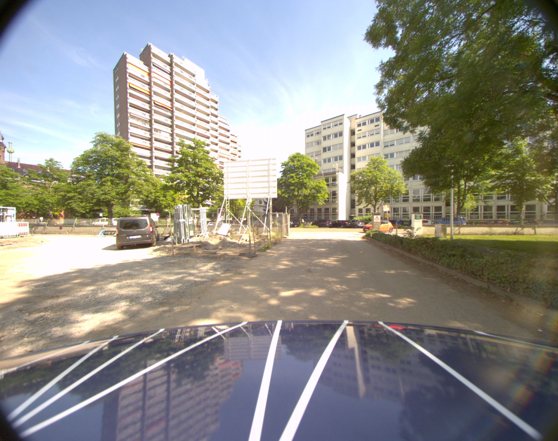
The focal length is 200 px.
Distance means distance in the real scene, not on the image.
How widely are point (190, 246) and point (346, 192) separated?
4178 cm

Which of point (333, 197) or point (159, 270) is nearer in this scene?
point (159, 270)

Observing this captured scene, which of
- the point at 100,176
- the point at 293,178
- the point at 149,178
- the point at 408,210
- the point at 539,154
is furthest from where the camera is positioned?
the point at 408,210

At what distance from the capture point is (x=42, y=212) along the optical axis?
58879 millimetres

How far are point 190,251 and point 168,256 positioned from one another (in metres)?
0.98

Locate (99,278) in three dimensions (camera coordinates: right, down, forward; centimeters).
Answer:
(-560, 173, 610)

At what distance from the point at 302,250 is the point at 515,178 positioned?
69.9ft

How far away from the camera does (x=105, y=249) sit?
38.9 ft

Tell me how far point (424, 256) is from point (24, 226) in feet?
90.2

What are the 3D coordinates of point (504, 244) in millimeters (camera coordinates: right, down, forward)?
(11521, 1142, 10068)

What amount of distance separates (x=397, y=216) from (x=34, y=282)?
5065 centimetres

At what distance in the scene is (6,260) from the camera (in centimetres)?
861

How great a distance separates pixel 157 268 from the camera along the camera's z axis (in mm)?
7229

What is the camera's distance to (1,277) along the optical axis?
630 centimetres

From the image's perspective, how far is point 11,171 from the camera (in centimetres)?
3048

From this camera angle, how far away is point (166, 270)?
271 inches

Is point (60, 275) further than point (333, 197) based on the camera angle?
No

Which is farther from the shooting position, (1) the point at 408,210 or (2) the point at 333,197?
(2) the point at 333,197

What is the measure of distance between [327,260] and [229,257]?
4252 mm

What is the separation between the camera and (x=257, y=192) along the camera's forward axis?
17.5m

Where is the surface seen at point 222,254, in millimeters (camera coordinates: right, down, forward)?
(-2780, 1549, 9441)

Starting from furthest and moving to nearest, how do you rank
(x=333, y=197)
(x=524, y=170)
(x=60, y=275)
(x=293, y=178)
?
(x=333, y=197), (x=293, y=178), (x=524, y=170), (x=60, y=275)

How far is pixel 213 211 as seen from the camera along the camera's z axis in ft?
146
